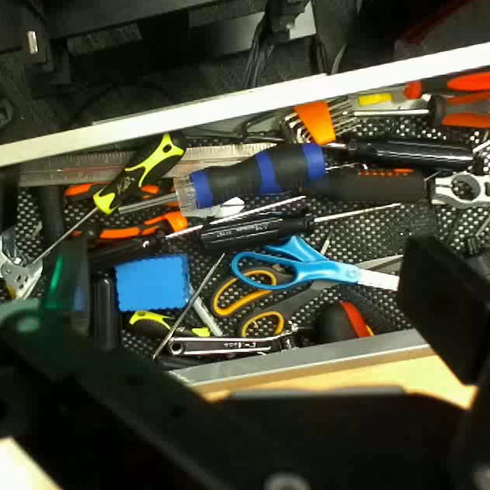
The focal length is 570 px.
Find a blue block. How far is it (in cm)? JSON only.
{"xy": [152, 279], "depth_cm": 56.6}
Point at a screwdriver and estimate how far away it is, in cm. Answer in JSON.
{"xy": [156, 156], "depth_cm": 53.3}
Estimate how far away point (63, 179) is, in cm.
55.0
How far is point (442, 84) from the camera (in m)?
0.522
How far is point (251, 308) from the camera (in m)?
0.583
